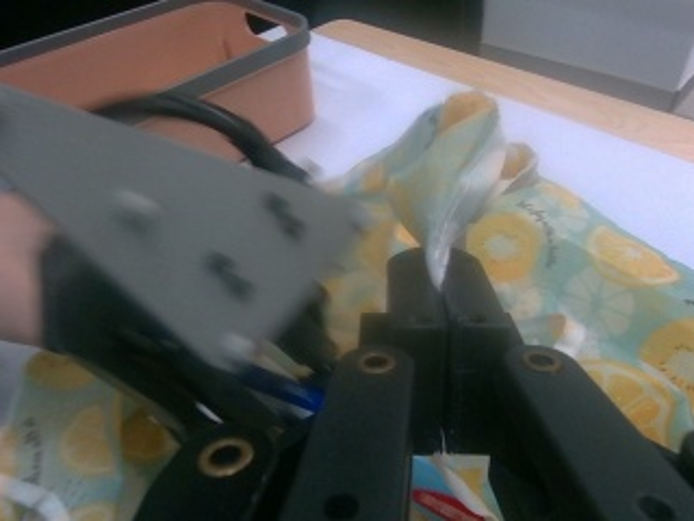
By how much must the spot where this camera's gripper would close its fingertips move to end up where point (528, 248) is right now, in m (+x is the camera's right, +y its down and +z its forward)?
(0.093, -0.014, 0.170)

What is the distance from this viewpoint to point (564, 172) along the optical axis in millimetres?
359

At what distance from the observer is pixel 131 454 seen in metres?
0.222

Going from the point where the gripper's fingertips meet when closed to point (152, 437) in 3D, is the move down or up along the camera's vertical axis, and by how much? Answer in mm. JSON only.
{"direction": "down", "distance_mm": 76}

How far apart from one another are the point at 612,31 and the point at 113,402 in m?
1.793

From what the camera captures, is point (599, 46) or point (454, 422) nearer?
point (454, 422)

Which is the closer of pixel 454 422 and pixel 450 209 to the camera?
pixel 454 422

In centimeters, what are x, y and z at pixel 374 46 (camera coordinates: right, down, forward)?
(3.5, -26.8, 58.8)

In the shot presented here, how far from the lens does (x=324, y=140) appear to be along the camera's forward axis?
436 millimetres

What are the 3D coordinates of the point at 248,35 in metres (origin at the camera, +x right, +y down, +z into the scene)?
(-0.103, -0.237, 0.506)

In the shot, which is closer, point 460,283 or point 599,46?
point 460,283

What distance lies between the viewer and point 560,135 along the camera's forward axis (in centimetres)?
39.3

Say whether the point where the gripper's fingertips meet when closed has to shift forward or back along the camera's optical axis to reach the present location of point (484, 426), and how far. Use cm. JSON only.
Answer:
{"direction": "back", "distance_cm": 3.4}

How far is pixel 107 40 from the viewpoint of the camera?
46.0 centimetres

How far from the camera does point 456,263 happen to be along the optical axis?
10.8 cm

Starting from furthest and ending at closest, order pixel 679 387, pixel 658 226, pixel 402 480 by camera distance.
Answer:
1. pixel 658 226
2. pixel 679 387
3. pixel 402 480

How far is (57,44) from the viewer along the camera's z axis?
440 millimetres

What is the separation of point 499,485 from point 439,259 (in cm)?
5.1

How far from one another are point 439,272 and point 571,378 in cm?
4.3

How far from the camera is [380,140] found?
0.424 m

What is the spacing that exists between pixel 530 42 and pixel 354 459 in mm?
1960

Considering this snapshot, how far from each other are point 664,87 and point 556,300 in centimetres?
164.1

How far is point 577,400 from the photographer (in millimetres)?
59

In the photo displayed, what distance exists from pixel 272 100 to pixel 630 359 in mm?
333

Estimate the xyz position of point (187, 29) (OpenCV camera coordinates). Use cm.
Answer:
(-16.3, -23.8, 49.9)

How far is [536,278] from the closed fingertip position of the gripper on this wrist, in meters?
0.191

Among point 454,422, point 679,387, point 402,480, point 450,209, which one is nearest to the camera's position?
point 402,480
